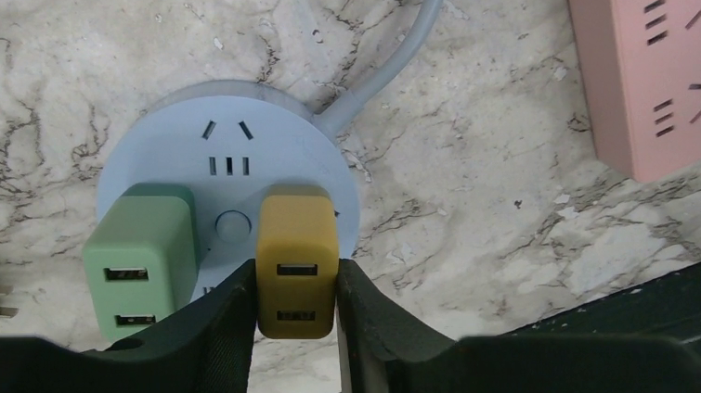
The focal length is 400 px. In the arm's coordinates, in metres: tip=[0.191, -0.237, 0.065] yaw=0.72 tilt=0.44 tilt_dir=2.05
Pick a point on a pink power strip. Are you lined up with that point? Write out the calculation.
Pink power strip: at (640, 27)
Going straight down, the gripper lands at: (297, 267)
Error right in the image: about 0.132 m
Error up in the image: about 0.082 m
Image right, in the arm's axes = (cos(yaw), sin(yaw)) = (cos(0.72), sin(0.72)) = (0.752, 0.659)
Image up, in the arm's axes = (-sin(yaw), cos(yaw)) = (-0.659, 0.752)
Move = error right * image right + error up * image up = 0.132 * (0.752, 0.659) + 0.082 * (-0.659, 0.752) = (0.045, 0.149) m
New position = tip + move = (0.191, -0.237) + (0.045, 0.149) = (0.236, -0.088) m
Length of the move = sqrt(0.045^2 + 0.149^2) = 0.156 m
Lined up (within 0.02 m)? 0.156 >= 0.02, so no
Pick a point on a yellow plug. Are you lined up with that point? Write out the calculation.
Yellow plug: at (298, 237)
Going straight down, the gripper lands at: (297, 267)
Error right in the image: about -0.001 m
Error up in the image: about 0.022 m
Image right, in the arm's axes = (cos(yaw), sin(yaw)) = (cos(0.72), sin(0.72)) = (0.752, 0.659)
Image up, in the arm's axes = (-sin(yaw), cos(yaw)) = (-0.659, 0.752)
Move = error right * image right + error up * image up = -0.001 * (0.752, 0.659) + 0.022 * (-0.659, 0.752) = (-0.015, 0.016) m
New position = tip + move = (0.191, -0.237) + (-0.015, 0.016) = (0.176, -0.221) m
Length of the move = sqrt((-0.015)^2 + 0.016^2) = 0.022 m
Lined up (within 0.02 m)? 0.022 >= 0.02, so no
